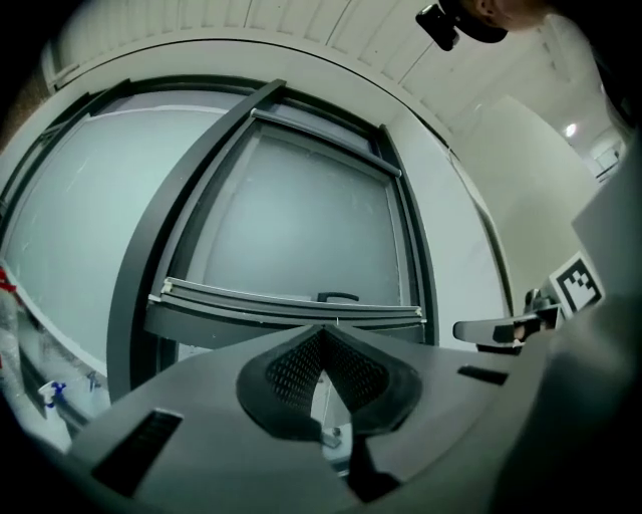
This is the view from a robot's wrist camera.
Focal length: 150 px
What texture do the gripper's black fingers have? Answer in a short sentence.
They have a mesh-like texture of small holes or dimples.
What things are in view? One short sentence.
There are frosted windows with dark frames, a spray bottle, a black-and-white square marker, part of a person's head and a gripper.
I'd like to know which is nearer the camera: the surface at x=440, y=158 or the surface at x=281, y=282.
the surface at x=281, y=282
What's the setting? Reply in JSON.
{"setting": "indoors, in front of a window"}
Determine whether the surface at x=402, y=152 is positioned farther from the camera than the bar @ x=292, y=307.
yep
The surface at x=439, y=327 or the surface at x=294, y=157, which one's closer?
the surface at x=439, y=327
